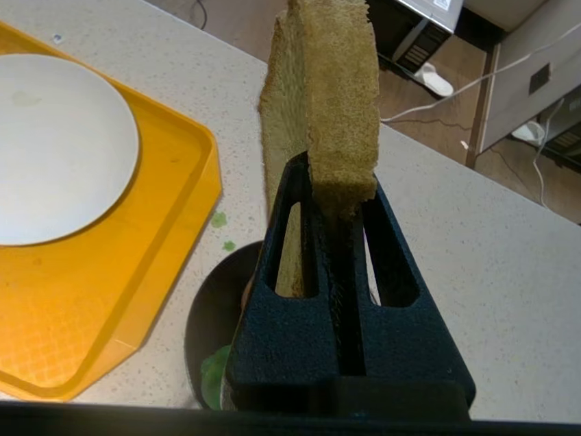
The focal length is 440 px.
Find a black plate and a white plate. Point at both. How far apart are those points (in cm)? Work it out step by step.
Black plate: at (214, 317), depth ≈ 41.7 cm
White plate: at (18, 136), depth ≈ 42.4 cm
Difference across the image ≈ 25.6 cm
Depth difference = 42.4 − 41.7 = 0.7 cm
Straight-line distance = √(difference across the image² + depth difference²) = √(25.6² + 0.7²) = 25.6 cm
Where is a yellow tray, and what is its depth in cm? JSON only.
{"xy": [27, 317], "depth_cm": 38.1}
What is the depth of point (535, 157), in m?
1.892
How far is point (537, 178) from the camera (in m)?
1.858
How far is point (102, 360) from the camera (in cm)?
36.5
